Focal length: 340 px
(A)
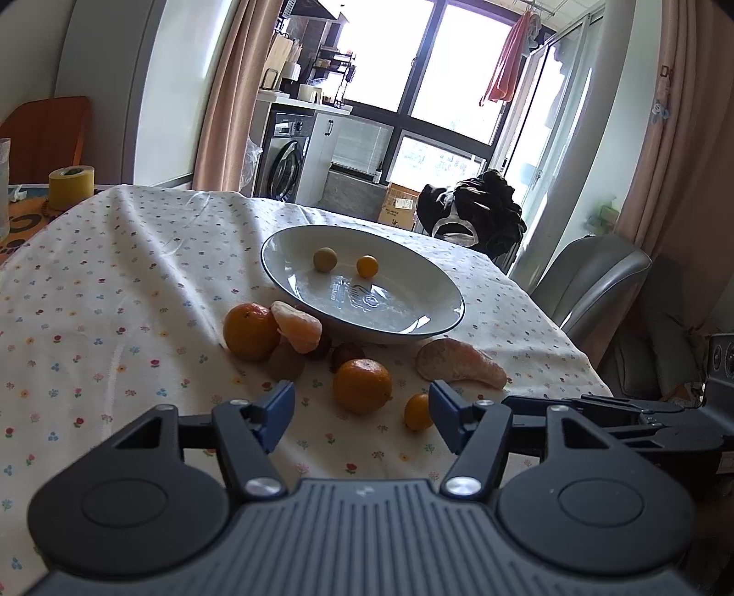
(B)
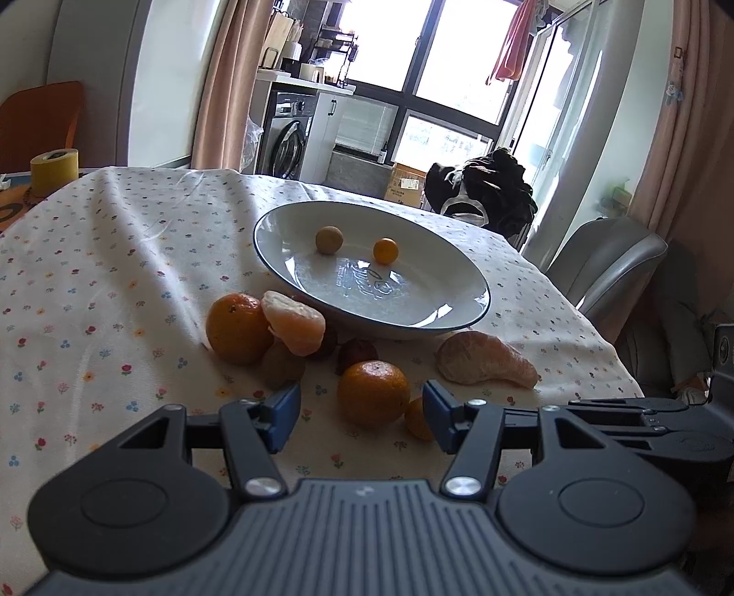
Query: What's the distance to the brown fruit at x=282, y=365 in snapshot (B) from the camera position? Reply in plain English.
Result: I'd estimate 18.5 centimetres.
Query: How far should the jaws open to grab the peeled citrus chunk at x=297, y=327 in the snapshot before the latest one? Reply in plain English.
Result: 2.1 centimetres
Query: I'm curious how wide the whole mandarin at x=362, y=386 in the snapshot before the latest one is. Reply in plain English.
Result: About 3.9 centimetres.
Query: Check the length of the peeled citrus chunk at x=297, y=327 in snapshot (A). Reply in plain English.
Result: Best guess, 3.2 centimetres.
